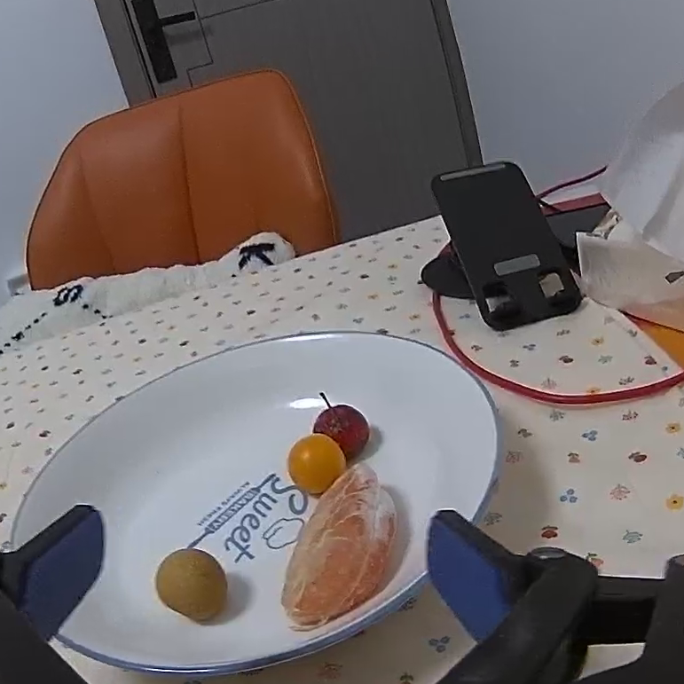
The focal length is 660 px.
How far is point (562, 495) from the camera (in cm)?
24.2
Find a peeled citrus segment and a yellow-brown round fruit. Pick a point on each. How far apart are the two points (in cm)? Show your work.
Peeled citrus segment: pixel (343, 544), depth ~ 22.3 cm
Yellow-brown round fruit: pixel (191, 585), depth ~ 22.7 cm
Offset in the image plane ~ 5.6 cm
Depth offset = 22.7 - 22.3 = 0.4 cm
Distance = sqrt(offset in the image plane**2 + depth offset**2) = sqrt(5.6**2 + 0.4**2) = 5.6 cm
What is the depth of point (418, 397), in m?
0.290
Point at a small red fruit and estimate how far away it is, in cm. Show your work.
Position in the image: (343, 424)
Edge pixels: (323, 410), (365, 445)
Apparent span = sqrt((365 - 323)**2 + (445 - 410)**2) = 55 px
Actual span ~ 2.5 cm
Depth = focal length * actual span / apparent span = 660 * 2.5 / 55 = 30.0 cm
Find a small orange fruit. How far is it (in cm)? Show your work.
Position in the image: (314, 460)
Edge pixels: (294, 483), (335, 441)
Apparent span = sqrt((335 - 294)**2 + (483 - 441)**2) = 59 px
Actual span ~ 2.5 cm
Depth = focal length * actual span / apparent span = 660 * 2.5 / 59 = 28.0 cm
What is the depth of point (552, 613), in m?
0.074
